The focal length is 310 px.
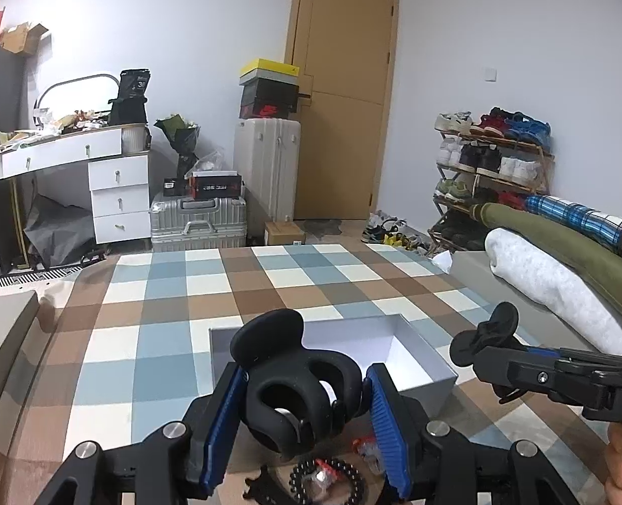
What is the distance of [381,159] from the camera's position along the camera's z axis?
2.474 metres

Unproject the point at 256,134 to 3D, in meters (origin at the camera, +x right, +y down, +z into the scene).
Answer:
(-0.283, -0.631, 1.548)

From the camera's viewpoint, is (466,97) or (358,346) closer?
(358,346)

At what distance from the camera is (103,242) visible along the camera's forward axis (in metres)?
1.443

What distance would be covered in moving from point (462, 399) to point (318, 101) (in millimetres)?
2225

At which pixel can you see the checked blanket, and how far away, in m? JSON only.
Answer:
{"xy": [144, 353], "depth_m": 0.281}

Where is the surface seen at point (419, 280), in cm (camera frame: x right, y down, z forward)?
(19.8, 4.7, 54.1)

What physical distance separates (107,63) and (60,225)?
1.070 m

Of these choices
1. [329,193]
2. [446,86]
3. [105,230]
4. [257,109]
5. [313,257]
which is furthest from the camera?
[329,193]

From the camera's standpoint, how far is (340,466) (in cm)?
18.5

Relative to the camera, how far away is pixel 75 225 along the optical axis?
55.93 inches

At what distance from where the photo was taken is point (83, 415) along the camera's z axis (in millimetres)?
188

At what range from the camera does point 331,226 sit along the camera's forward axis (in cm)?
233.2

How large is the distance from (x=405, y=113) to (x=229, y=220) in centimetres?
161.3

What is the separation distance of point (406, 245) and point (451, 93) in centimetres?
111.1

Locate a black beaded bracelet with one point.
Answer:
(328, 487)

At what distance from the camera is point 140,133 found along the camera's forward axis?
138.9 centimetres

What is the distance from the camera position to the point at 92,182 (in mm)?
1301

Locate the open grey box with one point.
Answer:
[426, 377]

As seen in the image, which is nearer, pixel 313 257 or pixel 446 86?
pixel 313 257
